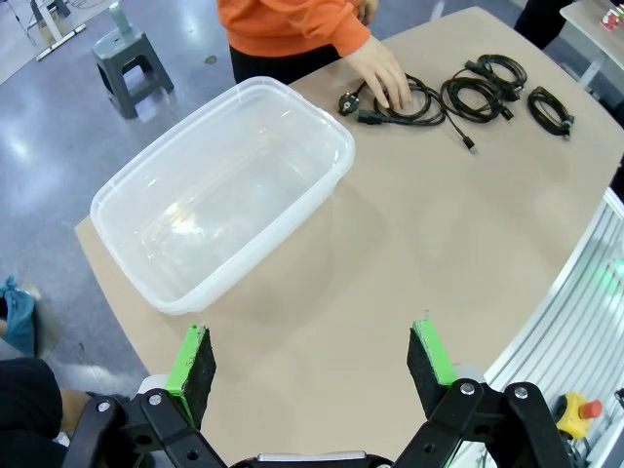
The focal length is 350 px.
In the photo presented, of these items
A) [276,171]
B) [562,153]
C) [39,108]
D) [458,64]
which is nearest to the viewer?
[276,171]

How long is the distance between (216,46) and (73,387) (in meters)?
2.063

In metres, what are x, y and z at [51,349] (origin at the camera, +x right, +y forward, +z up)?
(-1.184, 1.256, -0.496)

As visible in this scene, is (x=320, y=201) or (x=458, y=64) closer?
(x=320, y=201)

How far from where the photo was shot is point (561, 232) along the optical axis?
1.777 ft

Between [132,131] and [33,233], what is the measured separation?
0.785m

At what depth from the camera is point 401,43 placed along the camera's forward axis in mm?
713

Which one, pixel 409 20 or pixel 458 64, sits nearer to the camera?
pixel 458 64

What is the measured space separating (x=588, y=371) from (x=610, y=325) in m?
0.144

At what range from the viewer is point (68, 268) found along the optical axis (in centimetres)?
141.0

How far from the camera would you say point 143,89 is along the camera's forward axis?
166.6 cm

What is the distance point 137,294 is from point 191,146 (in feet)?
0.772

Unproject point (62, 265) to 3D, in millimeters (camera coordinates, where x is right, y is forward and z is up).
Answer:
(-1194, 1415, -120)

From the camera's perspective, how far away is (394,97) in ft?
1.966

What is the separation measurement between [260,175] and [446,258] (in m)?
0.317

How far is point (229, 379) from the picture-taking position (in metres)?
0.444

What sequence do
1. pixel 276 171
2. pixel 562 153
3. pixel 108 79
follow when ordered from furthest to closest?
1. pixel 108 79
2. pixel 562 153
3. pixel 276 171

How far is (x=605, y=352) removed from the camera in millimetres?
597

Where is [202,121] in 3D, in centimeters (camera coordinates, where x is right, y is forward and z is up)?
(-15.6, 47.6, 17.2)

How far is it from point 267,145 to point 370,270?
263 mm

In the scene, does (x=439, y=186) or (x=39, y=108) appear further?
(x=39, y=108)

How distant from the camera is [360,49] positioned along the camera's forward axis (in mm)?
563

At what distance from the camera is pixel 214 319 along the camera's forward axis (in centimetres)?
47.4
